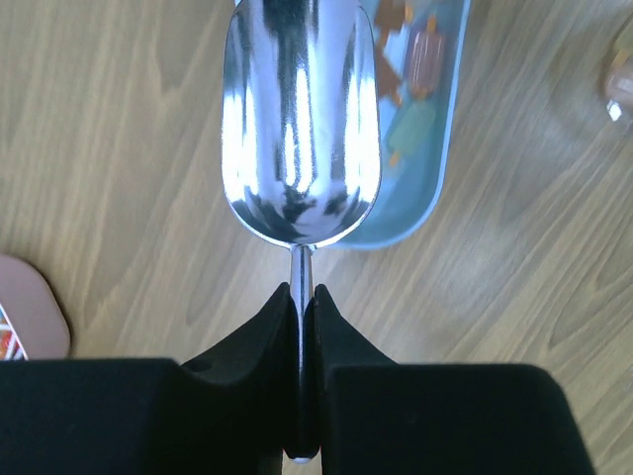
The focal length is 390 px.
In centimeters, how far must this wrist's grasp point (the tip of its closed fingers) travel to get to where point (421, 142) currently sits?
11.3

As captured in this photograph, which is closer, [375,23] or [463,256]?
[375,23]

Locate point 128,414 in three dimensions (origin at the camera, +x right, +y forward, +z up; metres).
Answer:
(-0.016, 0.032, -0.014)

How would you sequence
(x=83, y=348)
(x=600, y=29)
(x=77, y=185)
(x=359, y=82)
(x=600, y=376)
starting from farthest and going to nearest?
(x=83, y=348)
(x=77, y=185)
(x=600, y=376)
(x=600, y=29)
(x=359, y=82)

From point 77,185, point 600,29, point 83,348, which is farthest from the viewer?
point 83,348

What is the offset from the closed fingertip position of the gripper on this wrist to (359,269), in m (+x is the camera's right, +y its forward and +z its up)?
(0.032, 0.095, 0.002)

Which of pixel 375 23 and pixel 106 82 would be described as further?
pixel 106 82

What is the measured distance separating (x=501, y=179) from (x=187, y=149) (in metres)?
0.19

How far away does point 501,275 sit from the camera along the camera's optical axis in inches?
9.02

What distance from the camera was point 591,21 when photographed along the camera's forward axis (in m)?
0.19

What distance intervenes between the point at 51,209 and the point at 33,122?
0.06 meters

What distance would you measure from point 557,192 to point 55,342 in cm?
34.6

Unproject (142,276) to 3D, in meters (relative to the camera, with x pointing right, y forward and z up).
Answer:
(-0.125, 0.274, -0.024)

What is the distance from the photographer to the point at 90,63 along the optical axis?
0.782ft

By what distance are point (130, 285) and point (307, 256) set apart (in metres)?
0.20

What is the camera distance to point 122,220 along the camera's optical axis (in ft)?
0.87

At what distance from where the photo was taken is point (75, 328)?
0.30 m

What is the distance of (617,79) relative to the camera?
18.9cm

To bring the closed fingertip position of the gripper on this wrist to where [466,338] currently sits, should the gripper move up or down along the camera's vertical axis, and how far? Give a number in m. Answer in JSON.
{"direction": "down", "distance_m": 0.042}

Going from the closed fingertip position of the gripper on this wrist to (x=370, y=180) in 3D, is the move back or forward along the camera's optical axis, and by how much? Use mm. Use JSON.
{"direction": "back", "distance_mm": 24}

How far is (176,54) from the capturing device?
0.23m

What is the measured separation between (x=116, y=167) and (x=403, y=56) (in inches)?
7.56

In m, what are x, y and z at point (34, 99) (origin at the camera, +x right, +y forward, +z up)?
(-0.187, 0.252, 0.094)

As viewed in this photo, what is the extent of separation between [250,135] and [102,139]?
17.9 centimetres

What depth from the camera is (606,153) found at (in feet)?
0.66

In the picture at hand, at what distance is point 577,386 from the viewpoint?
24.0cm
